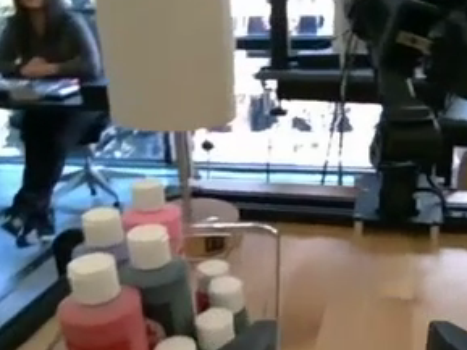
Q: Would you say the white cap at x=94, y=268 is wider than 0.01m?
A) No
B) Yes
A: B)
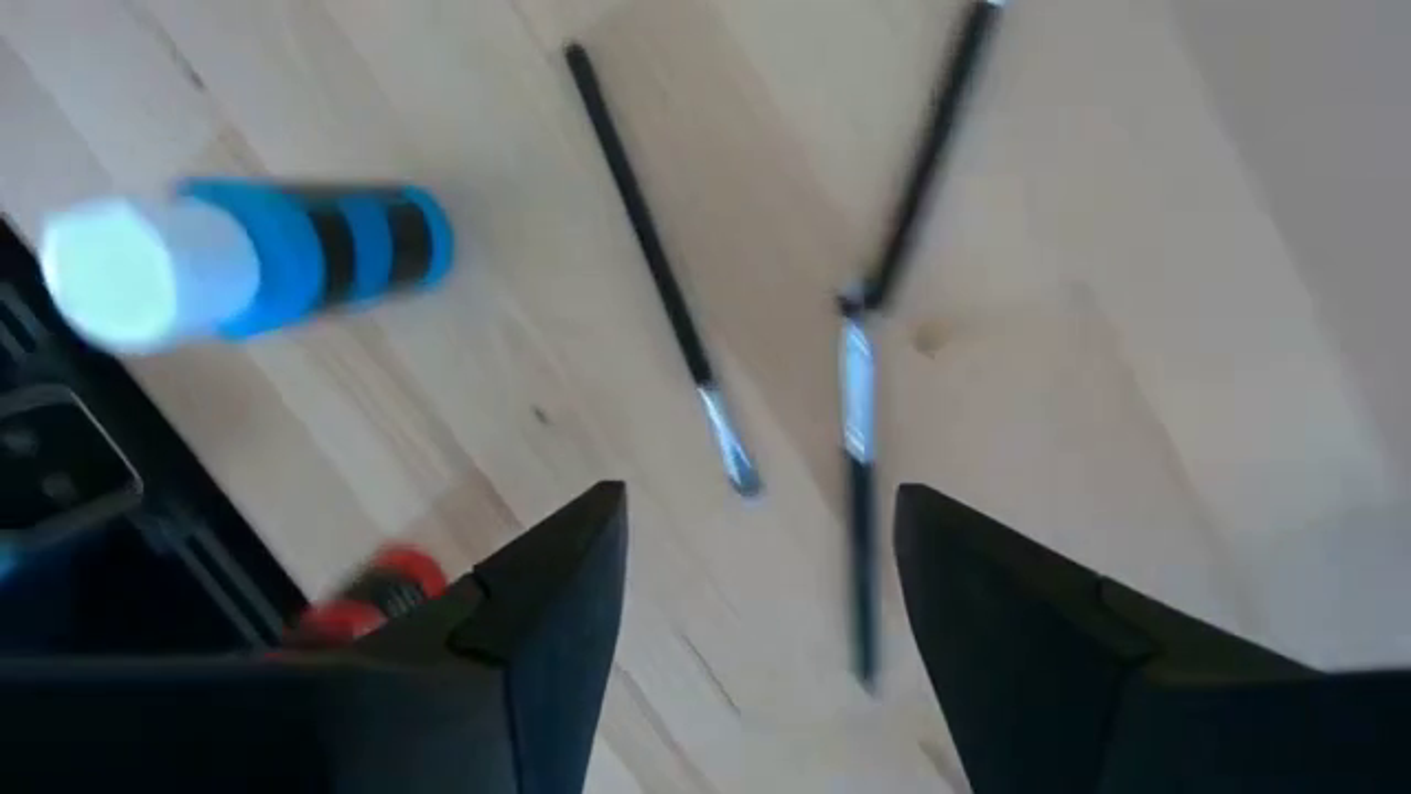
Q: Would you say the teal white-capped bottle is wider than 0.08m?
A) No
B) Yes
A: A)
